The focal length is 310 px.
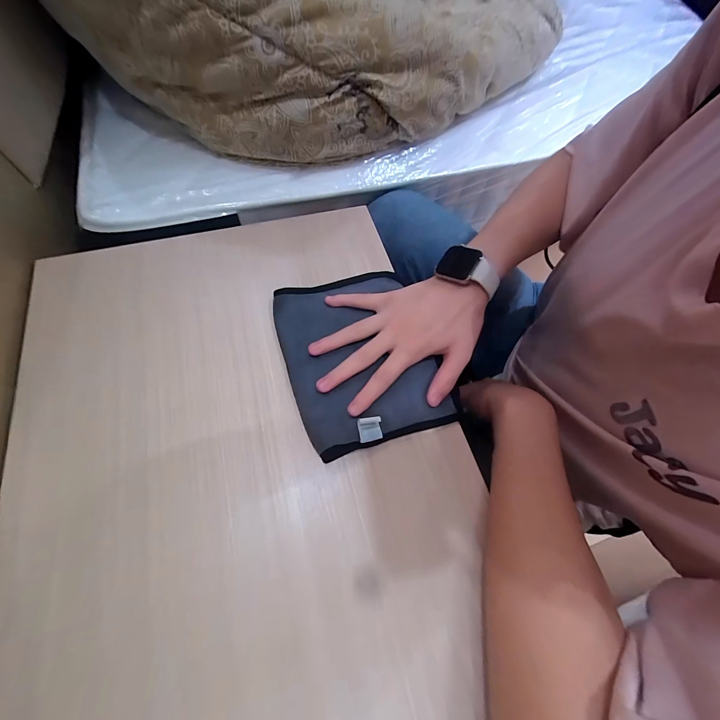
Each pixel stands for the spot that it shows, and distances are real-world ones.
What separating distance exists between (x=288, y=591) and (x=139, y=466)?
0.549 ft

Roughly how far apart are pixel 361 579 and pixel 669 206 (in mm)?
347

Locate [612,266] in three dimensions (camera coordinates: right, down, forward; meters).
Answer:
(0.200, -0.074, 0.249)

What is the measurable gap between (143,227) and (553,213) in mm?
509

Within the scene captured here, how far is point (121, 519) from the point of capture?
0.262 metres

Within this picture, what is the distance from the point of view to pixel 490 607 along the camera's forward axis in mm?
218

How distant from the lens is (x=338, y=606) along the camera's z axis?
0.241 meters

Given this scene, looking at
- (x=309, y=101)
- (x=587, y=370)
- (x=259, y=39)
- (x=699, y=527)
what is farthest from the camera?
(x=309, y=101)

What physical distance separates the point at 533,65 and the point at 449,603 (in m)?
0.818

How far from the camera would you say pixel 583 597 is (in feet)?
0.669

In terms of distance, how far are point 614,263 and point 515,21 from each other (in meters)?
0.529

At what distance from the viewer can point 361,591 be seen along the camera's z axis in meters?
0.246

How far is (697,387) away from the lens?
0.185 m

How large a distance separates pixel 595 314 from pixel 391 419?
0.193m

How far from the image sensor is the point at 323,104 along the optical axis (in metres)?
0.399

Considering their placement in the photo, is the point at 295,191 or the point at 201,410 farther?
the point at 295,191

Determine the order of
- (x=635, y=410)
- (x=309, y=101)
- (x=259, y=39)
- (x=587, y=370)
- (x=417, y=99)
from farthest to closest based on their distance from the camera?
(x=417, y=99) > (x=309, y=101) > (x=259, y=39) > (x=587, y=370) > (x=635, y=410)

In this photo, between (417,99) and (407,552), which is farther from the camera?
(417,99)

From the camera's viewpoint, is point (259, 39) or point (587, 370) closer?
point (587, 370)

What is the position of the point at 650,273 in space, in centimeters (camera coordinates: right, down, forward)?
(19.7, -5.9, 21.4)

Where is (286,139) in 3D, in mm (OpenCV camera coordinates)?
(-99, -299, 426)

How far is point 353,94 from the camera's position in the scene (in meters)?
0.406

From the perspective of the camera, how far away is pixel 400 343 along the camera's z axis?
1.017 feet
